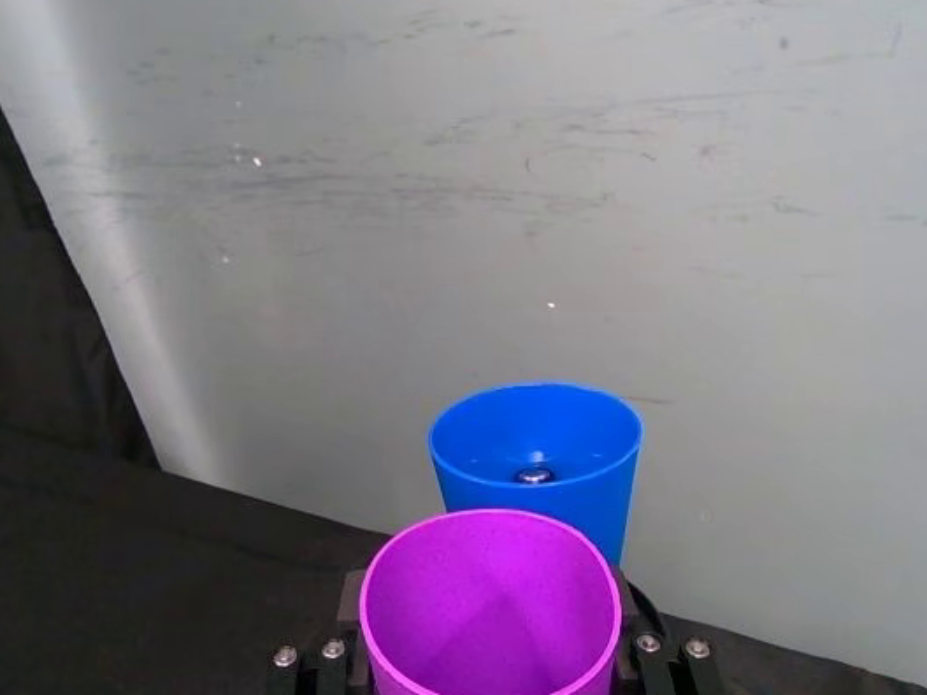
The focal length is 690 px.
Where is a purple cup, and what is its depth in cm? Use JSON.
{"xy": [492, 609], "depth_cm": 15.9}
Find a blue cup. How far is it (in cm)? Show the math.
Pixel: (550, 448)
Edges: (435, 423), (632, 485)
Size in pixels = √((632 − 435)² + (485 − 423)²) = 207 px
True size ≈ 6.3 cm
Distance = focal length × true size / size in pixels = 690 × 6.3 / 207 = 21.0 cm
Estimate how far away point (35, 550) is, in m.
0.478
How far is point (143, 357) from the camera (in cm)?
98.2
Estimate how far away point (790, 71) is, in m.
0.481
